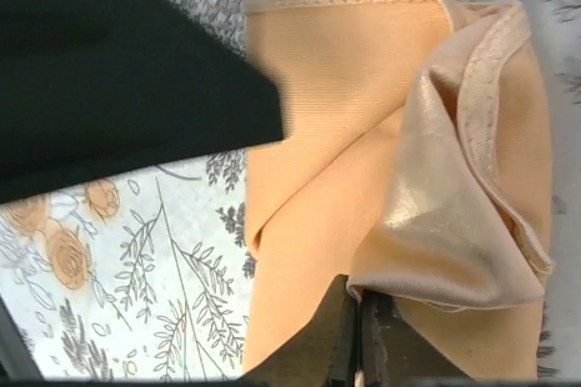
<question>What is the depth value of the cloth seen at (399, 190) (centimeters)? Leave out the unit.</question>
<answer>11.5</answer>
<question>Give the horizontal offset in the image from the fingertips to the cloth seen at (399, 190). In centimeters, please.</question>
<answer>right by 0.9</answer>
